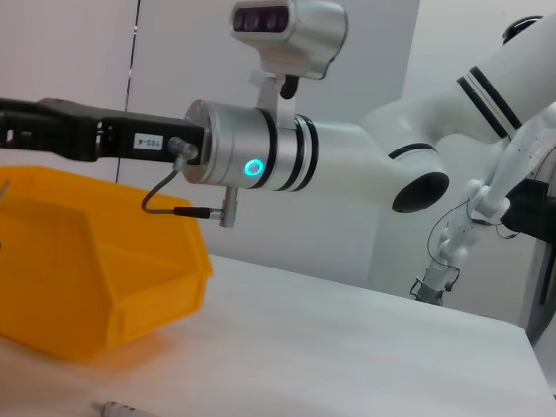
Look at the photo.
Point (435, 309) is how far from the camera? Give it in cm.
77.1
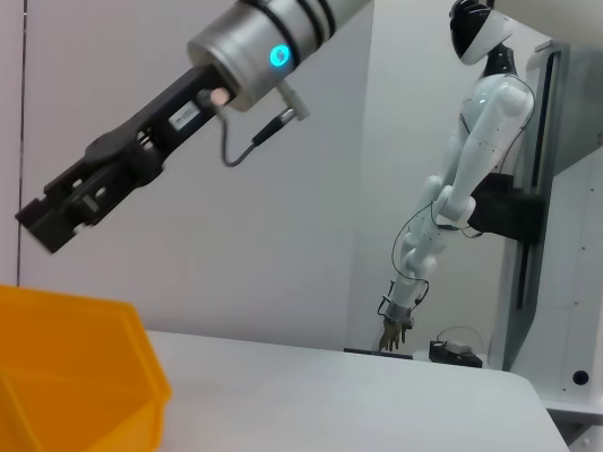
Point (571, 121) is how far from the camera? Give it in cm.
193.0
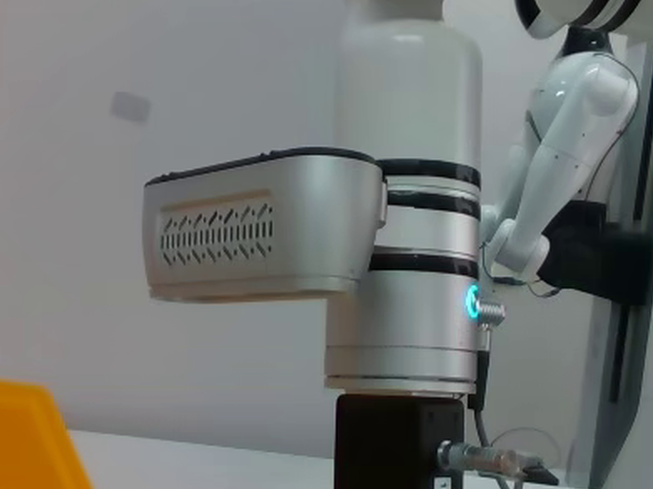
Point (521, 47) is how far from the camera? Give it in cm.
257.0
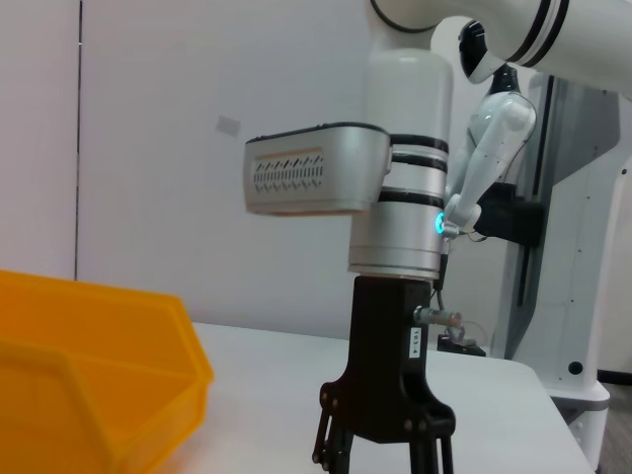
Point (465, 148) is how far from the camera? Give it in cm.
213.5
